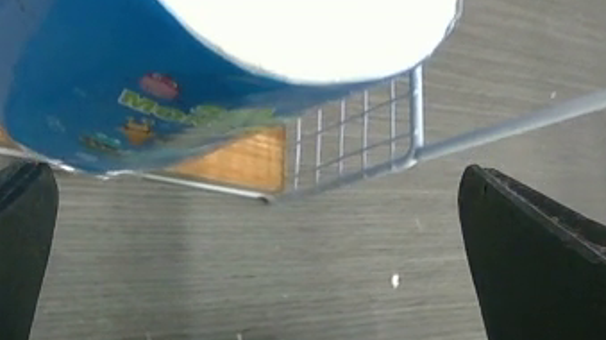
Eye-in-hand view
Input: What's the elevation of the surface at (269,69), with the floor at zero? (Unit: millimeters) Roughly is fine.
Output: 112 mm
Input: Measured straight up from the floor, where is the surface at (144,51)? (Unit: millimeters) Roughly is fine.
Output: 96 mm
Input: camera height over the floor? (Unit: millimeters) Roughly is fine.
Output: 219 mm
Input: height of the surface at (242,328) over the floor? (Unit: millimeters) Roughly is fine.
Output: 0 mm
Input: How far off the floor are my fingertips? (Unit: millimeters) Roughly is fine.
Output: 96 mm
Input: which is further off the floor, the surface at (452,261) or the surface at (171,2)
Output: The surface at (171,2)
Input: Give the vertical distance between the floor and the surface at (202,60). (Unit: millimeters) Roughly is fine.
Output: 106 mm
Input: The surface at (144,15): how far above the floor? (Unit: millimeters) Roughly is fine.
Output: 105 mm
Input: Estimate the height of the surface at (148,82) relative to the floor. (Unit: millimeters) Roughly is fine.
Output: 87 mm
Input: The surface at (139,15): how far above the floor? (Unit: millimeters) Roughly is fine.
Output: 104 mm
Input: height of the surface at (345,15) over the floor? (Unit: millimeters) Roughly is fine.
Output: 115 mm
